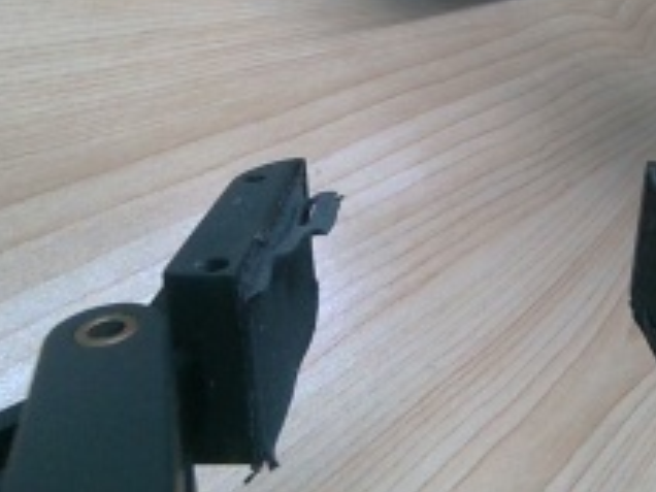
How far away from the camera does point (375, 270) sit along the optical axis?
20.1 cm

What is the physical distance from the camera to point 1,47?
7.97 inches

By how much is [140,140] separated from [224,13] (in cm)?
6.9

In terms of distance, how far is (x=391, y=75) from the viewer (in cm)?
25.5

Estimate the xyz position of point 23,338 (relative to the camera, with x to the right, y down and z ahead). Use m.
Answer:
(-0.066, 0.020, 0.160)

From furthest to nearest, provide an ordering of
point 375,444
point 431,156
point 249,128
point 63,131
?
point 431,156 → point 249,128 → point 63,131 → point 375,444

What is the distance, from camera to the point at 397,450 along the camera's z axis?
0.17 metres

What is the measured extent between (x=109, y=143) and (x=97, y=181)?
0.01 meters

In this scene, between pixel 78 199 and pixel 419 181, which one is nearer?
pixel 78 199

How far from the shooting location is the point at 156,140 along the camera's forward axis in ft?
0.66

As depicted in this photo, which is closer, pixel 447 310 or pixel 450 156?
pixel 447 310

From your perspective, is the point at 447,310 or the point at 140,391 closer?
the point at 140,391

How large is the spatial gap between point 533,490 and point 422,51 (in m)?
0.17

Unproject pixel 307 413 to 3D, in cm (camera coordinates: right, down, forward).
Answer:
(-0.4, 4.1, 17.0)

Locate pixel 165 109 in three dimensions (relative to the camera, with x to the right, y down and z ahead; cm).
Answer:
(-4.7, -4.1, 20.9)

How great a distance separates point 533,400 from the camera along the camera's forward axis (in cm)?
19.2

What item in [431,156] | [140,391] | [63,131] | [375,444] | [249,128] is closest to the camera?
[140,391]

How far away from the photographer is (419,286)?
20.3cm

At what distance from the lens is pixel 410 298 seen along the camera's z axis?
199 millimetres

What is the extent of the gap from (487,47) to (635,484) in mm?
189

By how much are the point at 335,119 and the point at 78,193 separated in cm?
8.7

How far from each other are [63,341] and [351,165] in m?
0.15

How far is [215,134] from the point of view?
0.21 meters
